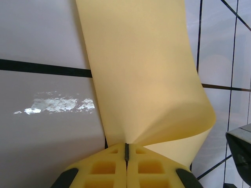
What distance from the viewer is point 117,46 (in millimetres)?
87

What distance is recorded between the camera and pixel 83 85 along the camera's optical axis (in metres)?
0.08

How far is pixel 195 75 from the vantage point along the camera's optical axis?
0.14 metres

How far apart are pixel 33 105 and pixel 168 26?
0.10 meters

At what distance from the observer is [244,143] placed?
0.10 m

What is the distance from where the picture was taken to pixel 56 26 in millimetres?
68

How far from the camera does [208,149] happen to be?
177 mm

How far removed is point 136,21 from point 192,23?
74mm

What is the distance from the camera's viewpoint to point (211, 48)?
0.17 meters

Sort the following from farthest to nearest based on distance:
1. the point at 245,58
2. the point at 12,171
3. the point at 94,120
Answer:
the point at 245,58
the point at 94,120
the point at 12,171

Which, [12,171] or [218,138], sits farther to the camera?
[218,138]

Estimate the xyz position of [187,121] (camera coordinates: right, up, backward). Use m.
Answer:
(0.055, -0.023, -0.135)

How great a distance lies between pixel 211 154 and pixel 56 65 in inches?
7.75

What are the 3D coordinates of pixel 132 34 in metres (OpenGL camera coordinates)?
(0.005, 0.036, -0.093)

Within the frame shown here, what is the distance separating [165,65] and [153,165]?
2.87 inches

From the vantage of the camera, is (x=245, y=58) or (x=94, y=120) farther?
(x=245, y=58)

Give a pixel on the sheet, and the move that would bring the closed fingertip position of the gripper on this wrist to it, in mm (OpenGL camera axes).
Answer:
(145, 78), offset (12, 45, -9)

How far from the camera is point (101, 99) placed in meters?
0.08
